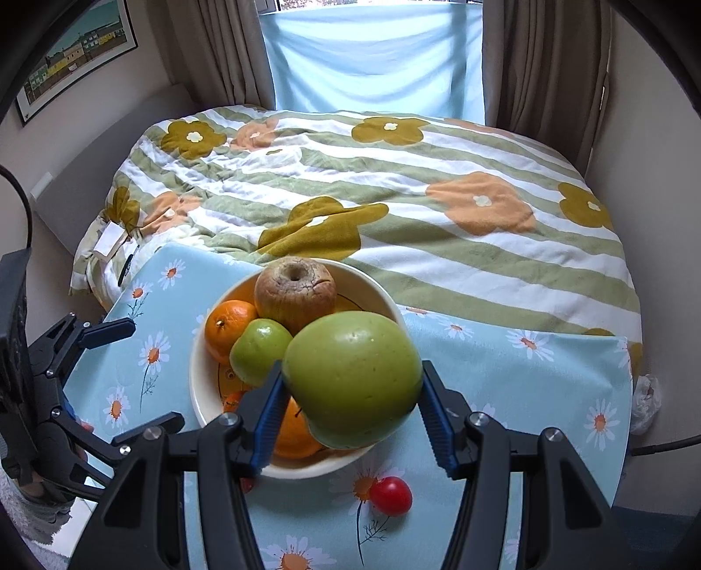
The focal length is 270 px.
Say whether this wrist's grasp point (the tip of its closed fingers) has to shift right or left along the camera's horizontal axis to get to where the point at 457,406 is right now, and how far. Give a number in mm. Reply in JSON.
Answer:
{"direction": "right", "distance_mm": 35}

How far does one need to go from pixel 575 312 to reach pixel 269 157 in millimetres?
998

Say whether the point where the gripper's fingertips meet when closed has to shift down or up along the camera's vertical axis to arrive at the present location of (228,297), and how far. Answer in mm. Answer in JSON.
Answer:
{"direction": "up", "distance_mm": 39}

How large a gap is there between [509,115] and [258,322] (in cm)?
134.9

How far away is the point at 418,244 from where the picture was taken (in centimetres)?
53.9

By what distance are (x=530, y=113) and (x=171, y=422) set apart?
141.3 cm

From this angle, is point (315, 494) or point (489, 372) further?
point (489, 372)

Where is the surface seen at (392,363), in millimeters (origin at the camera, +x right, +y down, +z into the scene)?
(14, 21, 86)

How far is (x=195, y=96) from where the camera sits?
1.04 m

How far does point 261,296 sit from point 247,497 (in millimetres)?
183

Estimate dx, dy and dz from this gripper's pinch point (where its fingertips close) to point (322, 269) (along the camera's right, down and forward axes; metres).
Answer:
(-0.025, -0.062, 0.098)

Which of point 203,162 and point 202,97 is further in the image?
point 202,97

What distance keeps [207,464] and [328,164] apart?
83.8 centimetres

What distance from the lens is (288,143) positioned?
0.85 m

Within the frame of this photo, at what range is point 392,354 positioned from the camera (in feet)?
0.29

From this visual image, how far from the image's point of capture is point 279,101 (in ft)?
4.00

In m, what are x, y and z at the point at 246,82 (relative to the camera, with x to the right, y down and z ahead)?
(-0.569, -1.176, 1.023)

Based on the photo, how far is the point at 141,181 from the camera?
30.19 inches

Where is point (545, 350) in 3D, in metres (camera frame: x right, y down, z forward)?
(0.207, 0.054, 0.230)

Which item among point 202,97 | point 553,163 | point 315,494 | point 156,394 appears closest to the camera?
point 315,494

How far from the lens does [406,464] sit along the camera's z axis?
0.615 ft

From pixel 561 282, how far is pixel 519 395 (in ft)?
1.26

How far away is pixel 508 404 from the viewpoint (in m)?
0.20

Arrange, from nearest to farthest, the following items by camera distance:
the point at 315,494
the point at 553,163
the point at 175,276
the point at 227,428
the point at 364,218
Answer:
the point at 227,428
the point at 315,494
the point at 175,276
the point at 364,218
the point at 553,163

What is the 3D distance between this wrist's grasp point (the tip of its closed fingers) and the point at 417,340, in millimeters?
131

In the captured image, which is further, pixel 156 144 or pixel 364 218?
pixel 156 144

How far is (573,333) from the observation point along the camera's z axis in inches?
14.62
